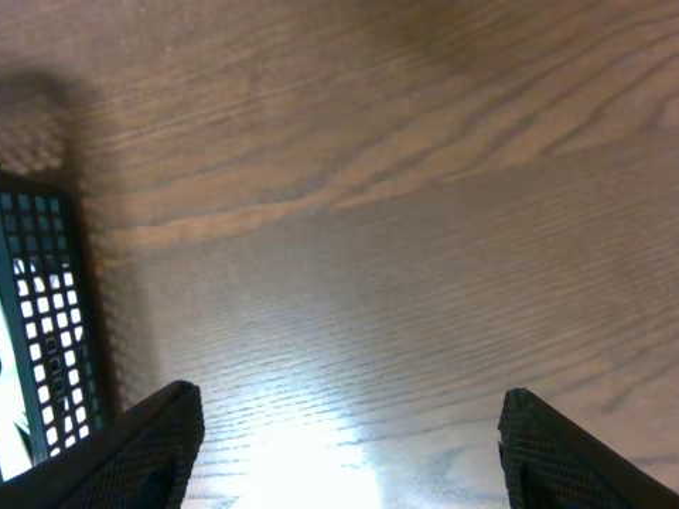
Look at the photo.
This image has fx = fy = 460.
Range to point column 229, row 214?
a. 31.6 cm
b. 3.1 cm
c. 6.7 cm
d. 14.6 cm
a.

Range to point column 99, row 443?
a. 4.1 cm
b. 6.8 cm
b.

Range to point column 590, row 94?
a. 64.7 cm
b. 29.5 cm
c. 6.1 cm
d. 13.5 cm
b.

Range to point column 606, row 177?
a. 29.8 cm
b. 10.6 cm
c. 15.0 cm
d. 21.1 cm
a.

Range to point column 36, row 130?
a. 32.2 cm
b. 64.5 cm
a.

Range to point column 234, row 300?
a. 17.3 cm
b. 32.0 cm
b.

